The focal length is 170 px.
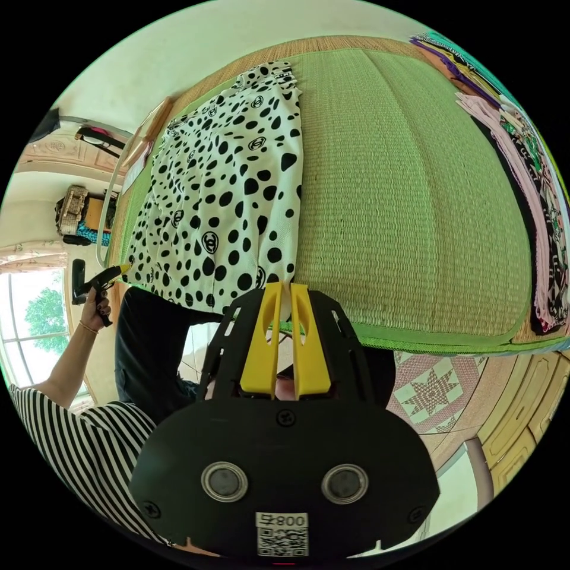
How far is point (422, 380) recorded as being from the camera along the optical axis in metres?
0.55

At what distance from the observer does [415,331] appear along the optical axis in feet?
0.37

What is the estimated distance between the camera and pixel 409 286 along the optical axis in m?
0.11

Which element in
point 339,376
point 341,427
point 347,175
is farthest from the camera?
point 347,175

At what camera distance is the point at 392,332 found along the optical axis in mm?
122

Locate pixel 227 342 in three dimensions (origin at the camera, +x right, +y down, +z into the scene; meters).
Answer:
(-0.029, 0.026, 0.075)

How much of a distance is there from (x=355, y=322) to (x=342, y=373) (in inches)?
3.04

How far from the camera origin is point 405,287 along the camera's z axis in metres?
0.11

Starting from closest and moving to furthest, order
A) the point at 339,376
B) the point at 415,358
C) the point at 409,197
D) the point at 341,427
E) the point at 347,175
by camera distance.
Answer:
the point at 341,427 < the point at 339,376 < the point at 409,197 < the point at 347,175 < the point at 415,358

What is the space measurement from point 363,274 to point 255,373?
11.0 centimetres

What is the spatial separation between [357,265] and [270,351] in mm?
99

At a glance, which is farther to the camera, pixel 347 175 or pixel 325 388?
pixel 347 175

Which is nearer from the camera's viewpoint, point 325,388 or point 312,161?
point 325,388

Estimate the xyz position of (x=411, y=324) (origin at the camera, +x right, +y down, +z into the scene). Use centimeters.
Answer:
(10.1, 2.9, 11.3)

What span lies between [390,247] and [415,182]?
0.220 feet

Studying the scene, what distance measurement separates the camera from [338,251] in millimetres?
136

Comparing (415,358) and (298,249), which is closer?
(298,249)

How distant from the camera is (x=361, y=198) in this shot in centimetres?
12.3

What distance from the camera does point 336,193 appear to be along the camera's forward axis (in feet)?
0.43

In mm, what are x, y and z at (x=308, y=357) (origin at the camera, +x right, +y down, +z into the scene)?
(9, 31, 71)

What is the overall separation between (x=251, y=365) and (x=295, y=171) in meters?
0.16

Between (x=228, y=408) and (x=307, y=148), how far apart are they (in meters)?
0.22

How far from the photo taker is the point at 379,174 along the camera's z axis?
113 millimetres
